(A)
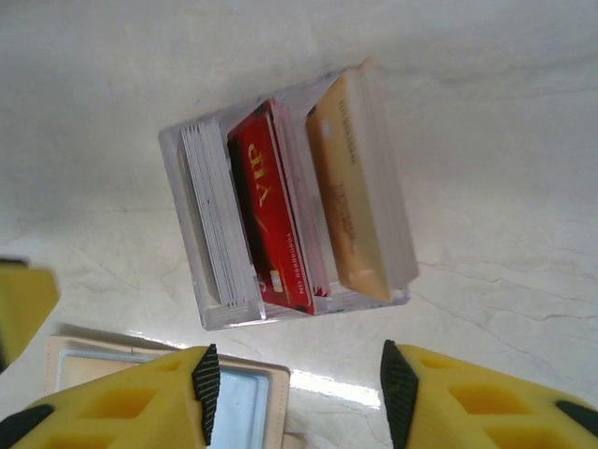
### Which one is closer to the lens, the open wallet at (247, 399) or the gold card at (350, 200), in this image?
The gold card.

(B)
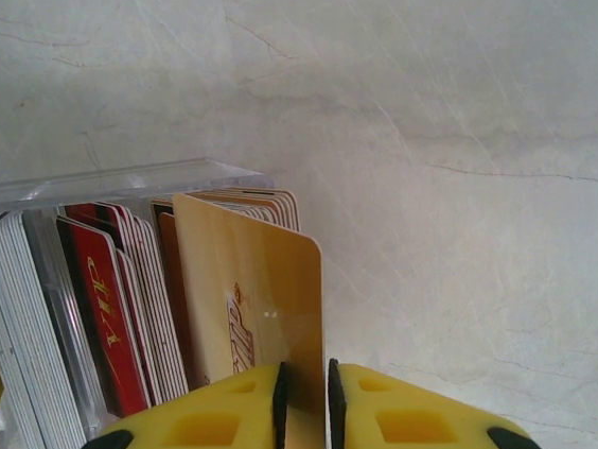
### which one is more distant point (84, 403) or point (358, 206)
Point (358, 206).

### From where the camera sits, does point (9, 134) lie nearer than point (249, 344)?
No.

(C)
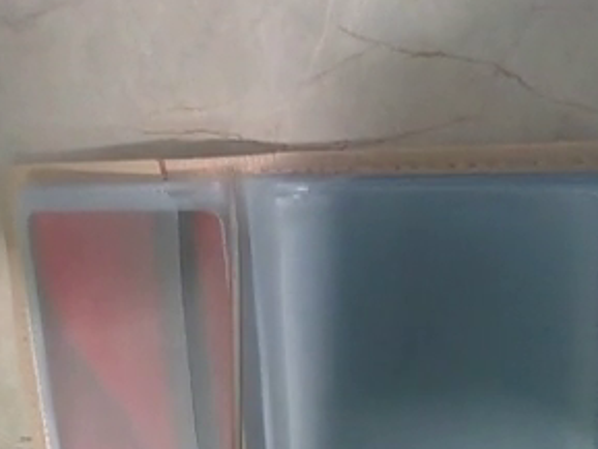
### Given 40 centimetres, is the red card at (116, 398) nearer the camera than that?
Yes.

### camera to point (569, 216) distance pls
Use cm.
12.0 centimetres.

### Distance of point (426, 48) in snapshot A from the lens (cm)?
21.1 centimetres.

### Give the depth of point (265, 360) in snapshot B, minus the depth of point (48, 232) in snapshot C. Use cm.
-9.0 centimetres.

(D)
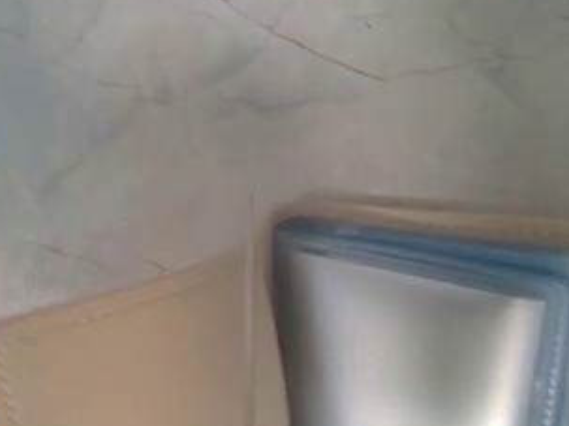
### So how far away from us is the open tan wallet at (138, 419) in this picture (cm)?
13.0 centimetres.

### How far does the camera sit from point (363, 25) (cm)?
15.4 centimetres.

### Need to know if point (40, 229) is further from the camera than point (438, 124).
Yes.

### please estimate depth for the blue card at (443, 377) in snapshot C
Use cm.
13.3 centimetres.

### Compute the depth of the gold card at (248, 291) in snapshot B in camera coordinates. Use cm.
9.9 centimetres.

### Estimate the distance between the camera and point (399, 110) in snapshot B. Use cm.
16.2 centimetres.

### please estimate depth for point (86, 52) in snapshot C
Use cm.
17.3 centimetres.

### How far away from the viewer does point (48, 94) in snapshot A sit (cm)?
23.4 centimetres.

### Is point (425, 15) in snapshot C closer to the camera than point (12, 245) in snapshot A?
Yes.

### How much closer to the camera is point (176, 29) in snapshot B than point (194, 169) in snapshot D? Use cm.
4.3 centimetres.

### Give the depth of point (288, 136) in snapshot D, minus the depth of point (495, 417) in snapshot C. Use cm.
4.2 centimetres.

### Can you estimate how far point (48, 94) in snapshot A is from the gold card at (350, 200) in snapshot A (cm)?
21.4 centimetres.

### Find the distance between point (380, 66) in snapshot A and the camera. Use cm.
21.3 centimetres.

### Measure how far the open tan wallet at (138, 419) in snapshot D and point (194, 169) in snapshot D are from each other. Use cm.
7.9 centimetres.

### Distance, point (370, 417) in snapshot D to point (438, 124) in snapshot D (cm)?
6.6 centimetres.

